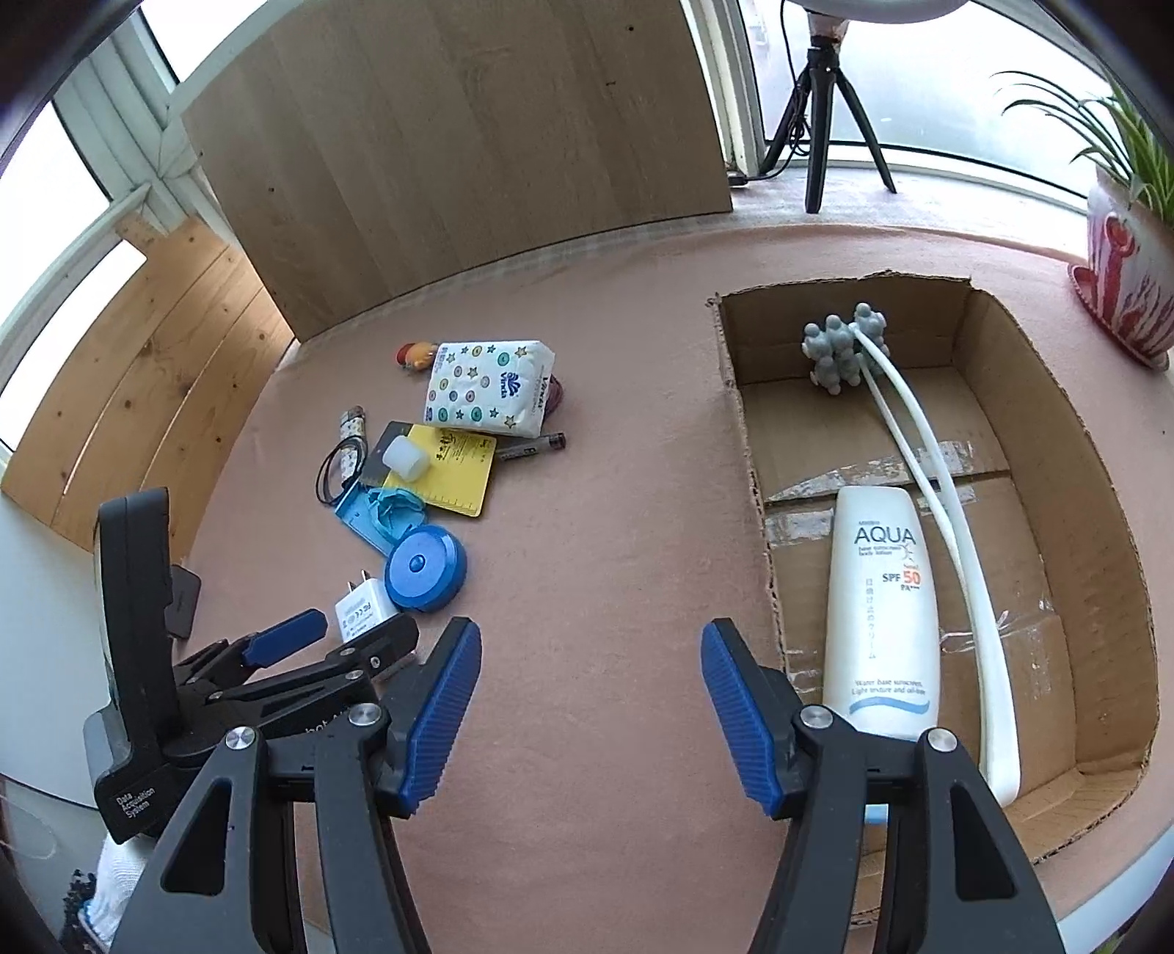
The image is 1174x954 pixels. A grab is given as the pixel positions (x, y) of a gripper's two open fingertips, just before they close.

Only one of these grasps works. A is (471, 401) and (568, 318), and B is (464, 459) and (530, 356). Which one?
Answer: B

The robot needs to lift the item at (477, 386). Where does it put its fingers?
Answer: [[458, 448], [561, 354]]

